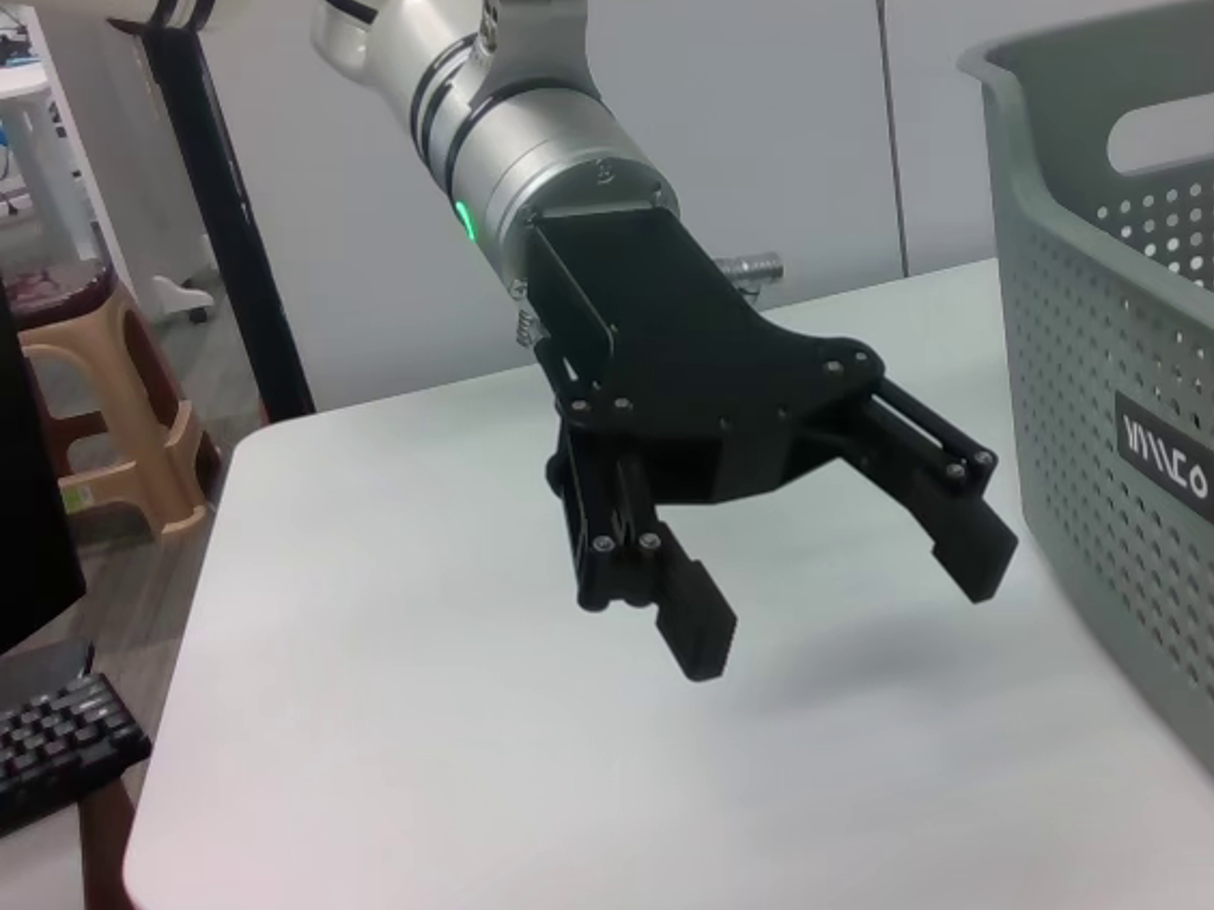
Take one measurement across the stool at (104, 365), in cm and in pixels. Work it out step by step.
Real span ≈ 49.7 cm
Opposite edges: (70, 263), (161, 534)
Span in the image = √((161 - 70)² + (534 - 263)²) = 286 px
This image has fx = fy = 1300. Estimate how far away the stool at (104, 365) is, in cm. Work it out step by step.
Distance = focal length · real span / span in the image = 1300 · 49.7 / 286 = 225.9 cm
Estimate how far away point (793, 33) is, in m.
0.764
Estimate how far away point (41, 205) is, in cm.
345.2
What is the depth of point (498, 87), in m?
0.409
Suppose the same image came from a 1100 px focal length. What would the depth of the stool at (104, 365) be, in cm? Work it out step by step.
Distance = focal length · real span / span in the image = 1100 · 49.7 / 286 = 191.2 cm
